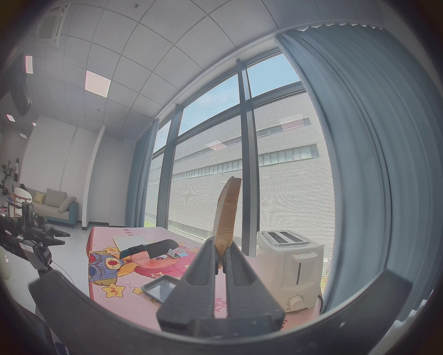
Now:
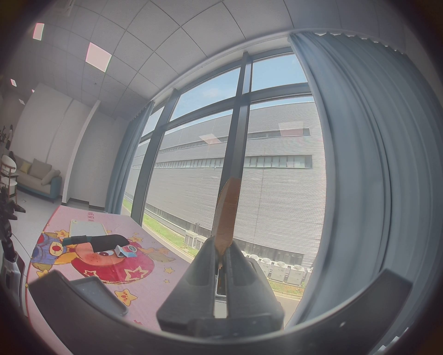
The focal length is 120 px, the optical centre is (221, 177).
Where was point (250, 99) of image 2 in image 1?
[253, 105]
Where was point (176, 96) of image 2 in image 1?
[180, 110]
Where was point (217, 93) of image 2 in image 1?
[220, 103]
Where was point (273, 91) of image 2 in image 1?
[273, 94]
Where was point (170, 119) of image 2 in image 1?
[179, 133]
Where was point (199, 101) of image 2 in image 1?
[205, 112]
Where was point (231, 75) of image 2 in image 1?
[228, 83]
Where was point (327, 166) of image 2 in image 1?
[329, 152]
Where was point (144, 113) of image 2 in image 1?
[151, 131]
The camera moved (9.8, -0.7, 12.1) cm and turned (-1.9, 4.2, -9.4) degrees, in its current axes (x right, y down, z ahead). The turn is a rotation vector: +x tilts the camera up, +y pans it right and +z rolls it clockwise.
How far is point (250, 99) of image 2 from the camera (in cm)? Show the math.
Match in image 1: (253, 105)
Lens distortion: too large to triangulate
Depth by eye: about 94.2 cm
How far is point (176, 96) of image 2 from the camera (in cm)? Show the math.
Match in image 1: (180, 110)
Lens distortion: too large to triangulate
Depth by eye: about 191.7 cm
